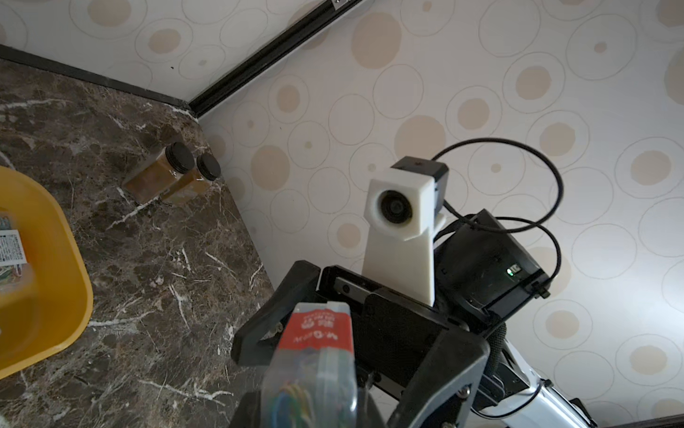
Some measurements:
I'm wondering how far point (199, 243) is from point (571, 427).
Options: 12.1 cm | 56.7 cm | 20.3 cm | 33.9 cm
56.7 cm

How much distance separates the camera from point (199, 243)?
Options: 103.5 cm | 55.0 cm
55.0 cm

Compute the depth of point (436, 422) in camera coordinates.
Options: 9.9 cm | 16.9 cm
16.9 cm

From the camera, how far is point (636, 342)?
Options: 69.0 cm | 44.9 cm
69.0 cm

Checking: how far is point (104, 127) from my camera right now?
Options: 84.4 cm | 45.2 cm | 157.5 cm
45.2 cm

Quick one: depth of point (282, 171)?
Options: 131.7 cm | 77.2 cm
77.2 cm

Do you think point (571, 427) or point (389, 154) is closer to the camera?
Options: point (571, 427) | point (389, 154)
point (571, 427)

